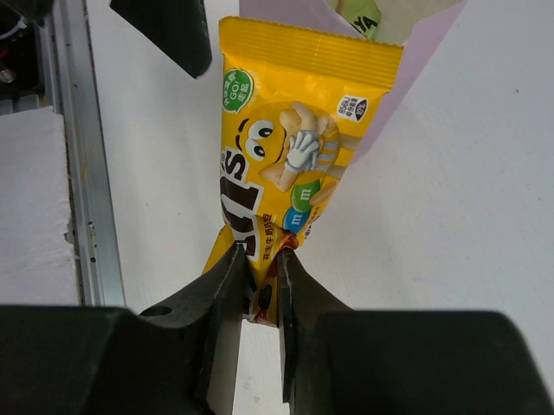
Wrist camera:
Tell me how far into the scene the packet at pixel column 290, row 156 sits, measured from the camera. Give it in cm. 12cm
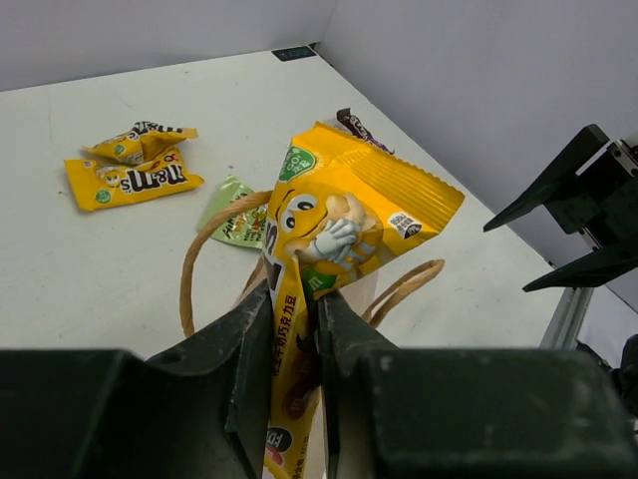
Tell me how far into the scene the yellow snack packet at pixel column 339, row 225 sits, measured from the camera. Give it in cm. 12cm
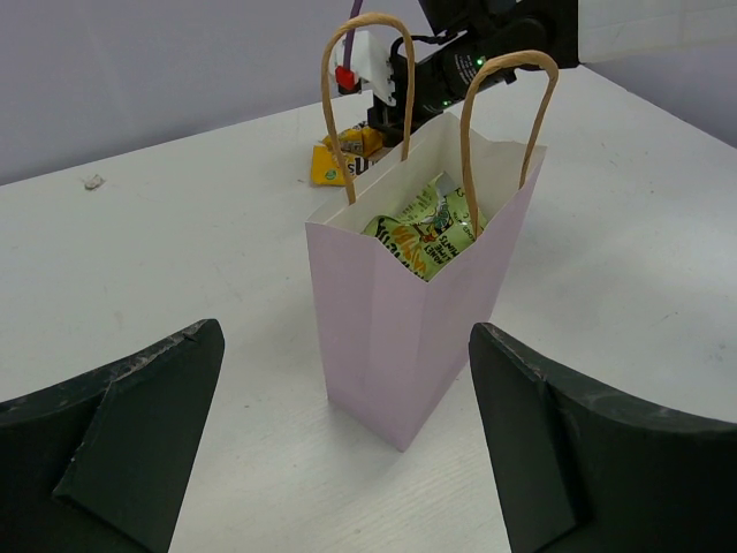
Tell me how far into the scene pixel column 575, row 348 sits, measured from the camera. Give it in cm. 43cm
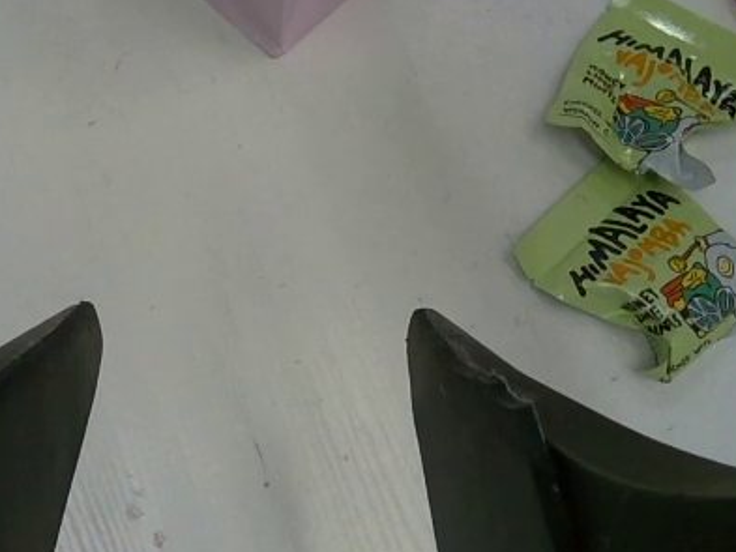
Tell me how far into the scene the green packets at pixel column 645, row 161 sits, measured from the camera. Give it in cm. 35cm
